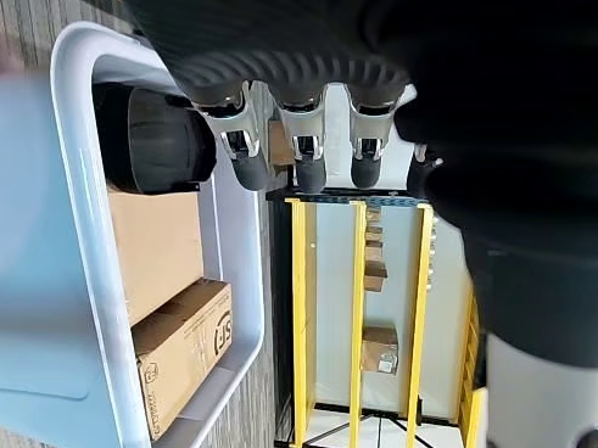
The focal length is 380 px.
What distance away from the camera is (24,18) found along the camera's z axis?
0.816m

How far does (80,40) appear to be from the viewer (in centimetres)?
31.2

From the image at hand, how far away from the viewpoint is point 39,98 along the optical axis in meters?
0.320

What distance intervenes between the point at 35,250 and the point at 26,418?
20.4cm

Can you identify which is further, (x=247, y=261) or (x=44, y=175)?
(x=247, y=261)

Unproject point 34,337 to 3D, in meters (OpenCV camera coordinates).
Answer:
(-0.253, 0.111, 0.379)

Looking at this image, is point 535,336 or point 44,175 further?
point 44,175

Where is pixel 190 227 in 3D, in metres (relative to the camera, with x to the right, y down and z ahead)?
(-0.169, 0.007, 0.619)

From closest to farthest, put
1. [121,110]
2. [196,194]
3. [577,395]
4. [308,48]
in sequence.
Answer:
1. [577,395]
2. [308,48]
3. [121,110]
4. [196,194]

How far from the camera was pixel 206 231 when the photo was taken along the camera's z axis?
683 mm

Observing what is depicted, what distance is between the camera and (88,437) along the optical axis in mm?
385

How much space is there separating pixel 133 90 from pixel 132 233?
160 mm

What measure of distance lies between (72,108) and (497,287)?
12.59 inches

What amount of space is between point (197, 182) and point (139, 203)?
11.1 centimetres

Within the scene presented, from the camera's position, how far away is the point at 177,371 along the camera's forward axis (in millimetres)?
518

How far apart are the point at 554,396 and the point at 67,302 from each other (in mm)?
387

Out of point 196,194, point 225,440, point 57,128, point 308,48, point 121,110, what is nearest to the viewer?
point 308,48

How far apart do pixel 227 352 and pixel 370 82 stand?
637 mm

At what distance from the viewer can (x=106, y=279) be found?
330 millimetres

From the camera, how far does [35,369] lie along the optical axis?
38.9 centimetres

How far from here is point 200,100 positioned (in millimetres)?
119

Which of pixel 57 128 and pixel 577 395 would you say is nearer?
pixel 577 395

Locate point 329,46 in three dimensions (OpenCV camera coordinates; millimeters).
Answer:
(6, -33, 76)
